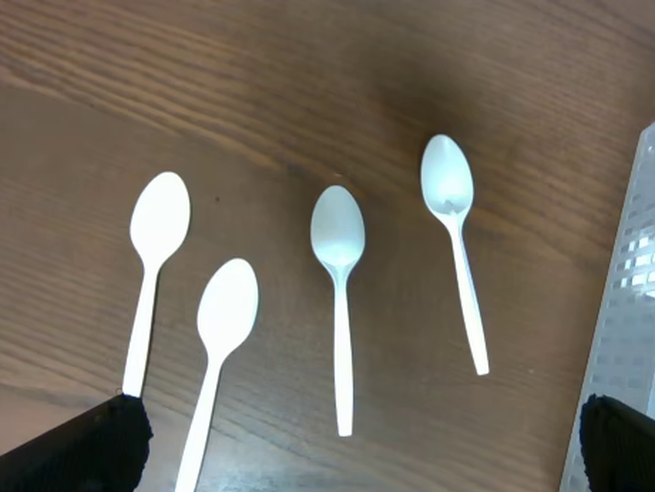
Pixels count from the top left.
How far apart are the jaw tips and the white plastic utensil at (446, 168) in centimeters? Approx. 26.0 centimeters
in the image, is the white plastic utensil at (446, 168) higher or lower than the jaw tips Higher
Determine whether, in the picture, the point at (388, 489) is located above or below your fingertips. Below
